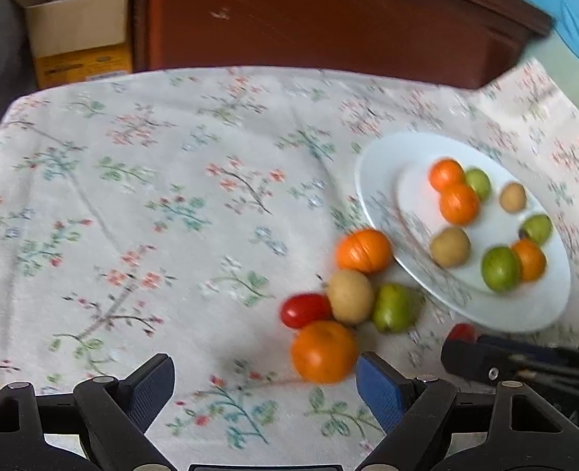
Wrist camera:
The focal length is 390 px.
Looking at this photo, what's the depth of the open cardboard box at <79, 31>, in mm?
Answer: Roughly 374 millimetres
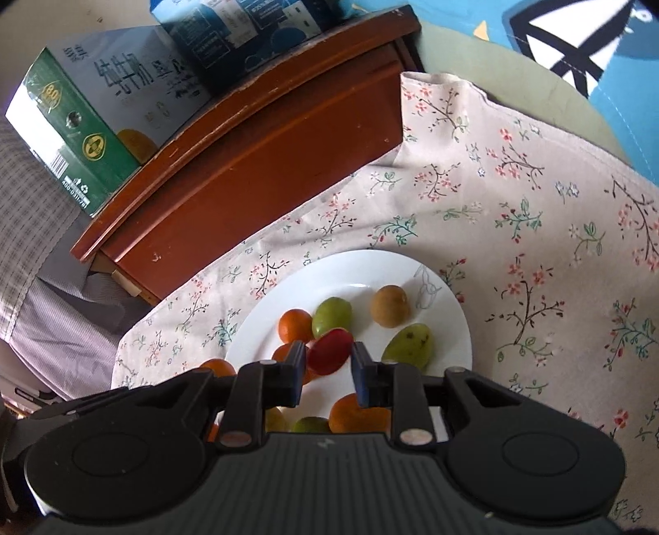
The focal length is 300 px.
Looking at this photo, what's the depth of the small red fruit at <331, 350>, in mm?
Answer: Roughly 141 millimetres
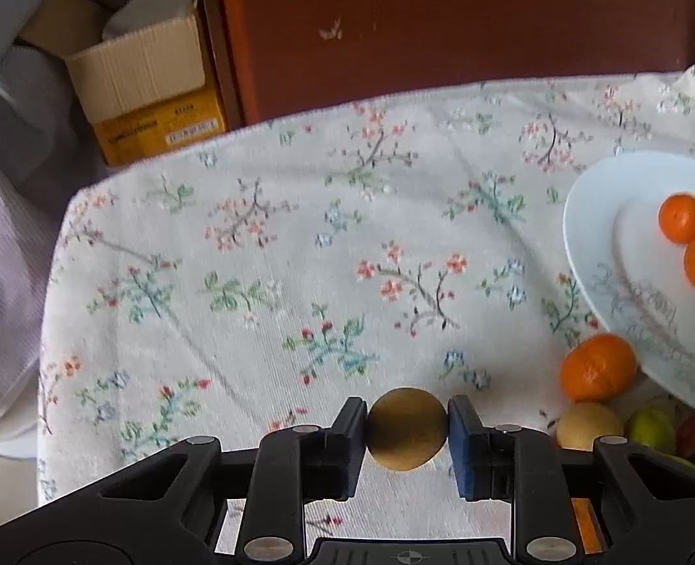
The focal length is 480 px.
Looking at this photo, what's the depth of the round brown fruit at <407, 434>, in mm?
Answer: Roughly 140 millimetres
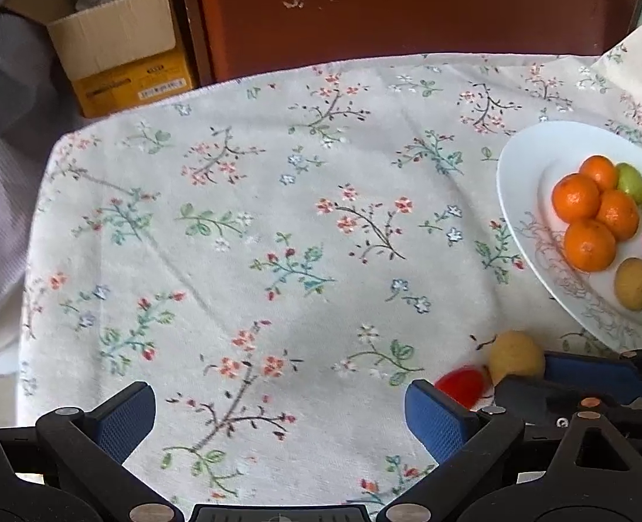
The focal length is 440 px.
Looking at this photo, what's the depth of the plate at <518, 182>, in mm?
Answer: Roughly 256 millimetres
